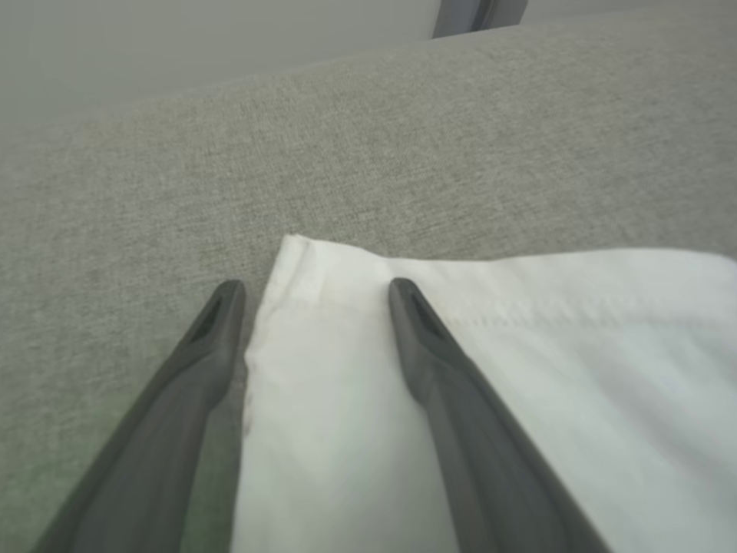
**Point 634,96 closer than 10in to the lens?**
Yes.

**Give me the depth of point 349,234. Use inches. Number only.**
4

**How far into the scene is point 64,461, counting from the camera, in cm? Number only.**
8

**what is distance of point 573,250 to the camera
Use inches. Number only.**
4

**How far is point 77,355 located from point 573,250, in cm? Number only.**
14

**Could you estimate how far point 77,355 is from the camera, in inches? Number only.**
4

